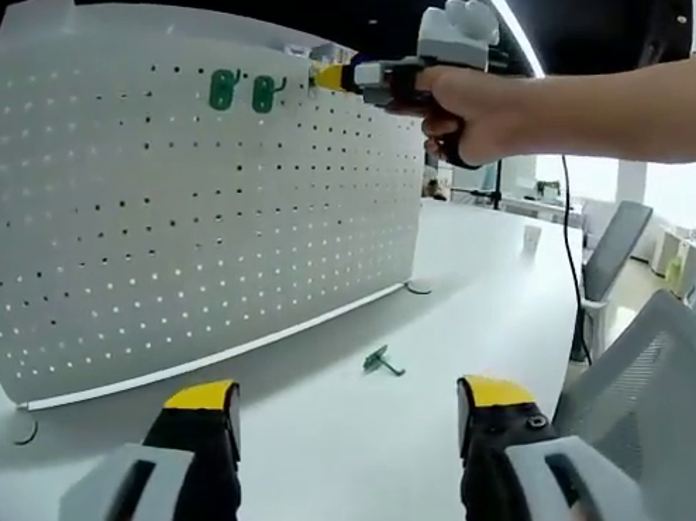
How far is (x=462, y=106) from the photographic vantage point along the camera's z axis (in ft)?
0.688

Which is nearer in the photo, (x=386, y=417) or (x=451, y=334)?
(x=386, y=417)

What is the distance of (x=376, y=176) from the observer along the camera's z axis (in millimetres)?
455

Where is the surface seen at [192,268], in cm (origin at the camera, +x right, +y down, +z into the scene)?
(-16.6, 1.0, 28.8)

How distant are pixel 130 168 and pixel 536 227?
1112 mm

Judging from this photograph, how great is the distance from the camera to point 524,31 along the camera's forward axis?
1.944 meters

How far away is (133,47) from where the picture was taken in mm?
165

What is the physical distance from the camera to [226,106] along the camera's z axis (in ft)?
0.849

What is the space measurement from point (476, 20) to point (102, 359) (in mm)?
497

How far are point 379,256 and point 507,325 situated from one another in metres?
0.260

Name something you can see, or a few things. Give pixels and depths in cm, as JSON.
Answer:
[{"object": "white perforated metal pegboard", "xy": [174, 182], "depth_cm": 24.8}]

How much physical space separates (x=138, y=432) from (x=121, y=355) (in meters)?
0.088

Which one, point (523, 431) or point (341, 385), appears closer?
point (523, 431)

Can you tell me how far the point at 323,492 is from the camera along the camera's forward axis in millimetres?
190

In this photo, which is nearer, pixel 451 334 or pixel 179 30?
pixel 451 334

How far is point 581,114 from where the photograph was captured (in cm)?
15.1

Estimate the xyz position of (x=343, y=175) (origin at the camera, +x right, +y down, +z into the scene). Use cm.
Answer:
(-0.7, -11.8, 40.4)

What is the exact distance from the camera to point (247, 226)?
0.323 meters
